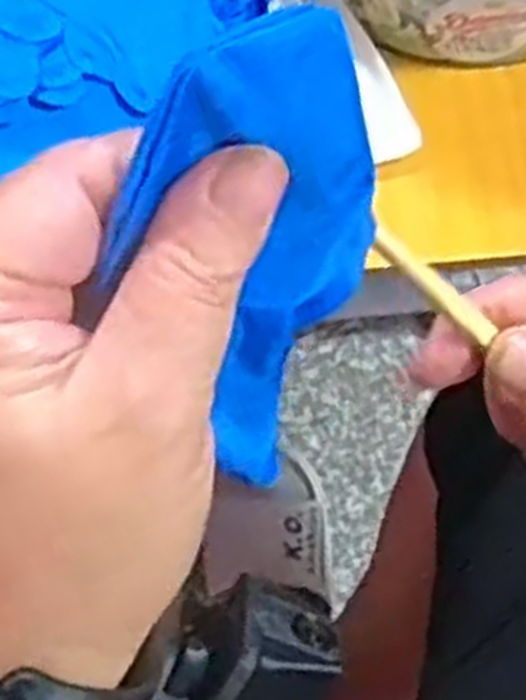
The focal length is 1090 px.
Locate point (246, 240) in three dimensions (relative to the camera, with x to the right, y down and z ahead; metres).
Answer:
(-0.003, -0.022, 0.217)

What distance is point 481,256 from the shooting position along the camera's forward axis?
481 millimetres

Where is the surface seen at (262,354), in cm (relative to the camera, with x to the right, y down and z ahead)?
(0.0, 0.1, 23.1)

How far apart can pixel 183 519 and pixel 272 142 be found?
7.8cm

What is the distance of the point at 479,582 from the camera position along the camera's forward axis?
1.785ft

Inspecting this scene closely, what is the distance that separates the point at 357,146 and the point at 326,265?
1.00 inches

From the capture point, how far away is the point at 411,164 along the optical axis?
1.618ft

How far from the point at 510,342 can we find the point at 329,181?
73mm

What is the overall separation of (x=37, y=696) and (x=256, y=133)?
0.12m

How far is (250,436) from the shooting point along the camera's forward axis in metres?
0.24

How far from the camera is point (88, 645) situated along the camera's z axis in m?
0.21

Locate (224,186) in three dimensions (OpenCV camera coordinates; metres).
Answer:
(-0.007, -0.032, 0.214)

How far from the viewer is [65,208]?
214 millimetres

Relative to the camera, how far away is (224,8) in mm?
500

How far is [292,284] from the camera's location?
228 millimetres

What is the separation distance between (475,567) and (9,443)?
38.9 centimetres

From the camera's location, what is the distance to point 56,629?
0.700ft

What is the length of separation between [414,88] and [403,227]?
0.227 ft
